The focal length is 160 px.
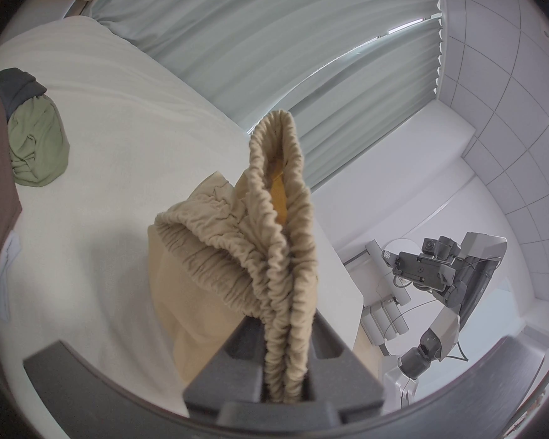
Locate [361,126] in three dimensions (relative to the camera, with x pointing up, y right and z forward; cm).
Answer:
(104.6, 97.8, 153.6)

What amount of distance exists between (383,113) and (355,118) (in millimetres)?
428

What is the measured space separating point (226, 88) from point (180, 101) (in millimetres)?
534

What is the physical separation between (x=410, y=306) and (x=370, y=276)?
79.9 centimetres

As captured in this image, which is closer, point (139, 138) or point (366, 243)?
point (139, 138)

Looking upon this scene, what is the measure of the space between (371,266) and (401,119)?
7.227 feet

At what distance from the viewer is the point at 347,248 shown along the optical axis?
95.65 inches

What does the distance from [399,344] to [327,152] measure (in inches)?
118.95

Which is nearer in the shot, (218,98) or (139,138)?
(139,138)

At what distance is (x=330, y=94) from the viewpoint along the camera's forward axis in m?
1.084

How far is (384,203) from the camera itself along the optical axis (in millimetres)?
1817

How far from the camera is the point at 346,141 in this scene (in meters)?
1.674

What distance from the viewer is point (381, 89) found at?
1153 millimetres

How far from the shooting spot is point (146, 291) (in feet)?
0.488

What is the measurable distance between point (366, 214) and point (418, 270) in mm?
1927

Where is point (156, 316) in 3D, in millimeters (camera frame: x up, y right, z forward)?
(-110, -133, 144)

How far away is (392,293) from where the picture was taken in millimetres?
1899

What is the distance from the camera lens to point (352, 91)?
1.108 meters

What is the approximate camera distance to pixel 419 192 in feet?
6.568

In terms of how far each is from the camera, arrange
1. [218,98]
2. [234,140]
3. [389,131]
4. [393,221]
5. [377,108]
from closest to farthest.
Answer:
1. [234,140]
2. [218,98]
3. [377,108]
4. [389,131]
5. [393,221]

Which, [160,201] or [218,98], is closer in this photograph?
[160,201]

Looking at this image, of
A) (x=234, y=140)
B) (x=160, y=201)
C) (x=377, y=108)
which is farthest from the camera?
(x=377, y=108)

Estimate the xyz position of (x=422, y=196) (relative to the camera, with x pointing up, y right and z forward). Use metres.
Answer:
(0.339, 2.337, 1.982)
